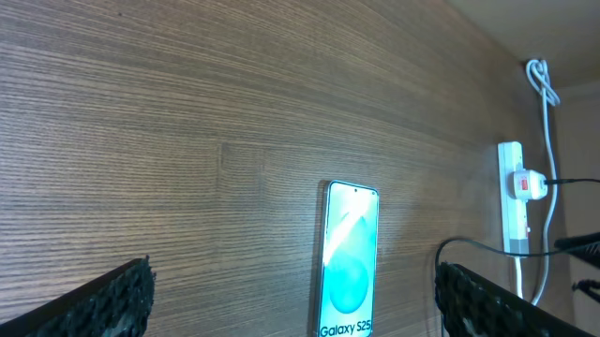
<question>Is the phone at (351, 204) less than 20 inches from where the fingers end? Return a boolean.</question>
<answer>true</answer>
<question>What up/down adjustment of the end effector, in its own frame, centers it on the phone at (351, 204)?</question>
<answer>down 3.4 inches</answer>
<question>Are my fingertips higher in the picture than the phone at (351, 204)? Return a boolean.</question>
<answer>false</answer>
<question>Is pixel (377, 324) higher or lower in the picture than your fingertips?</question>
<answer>lower</answer>
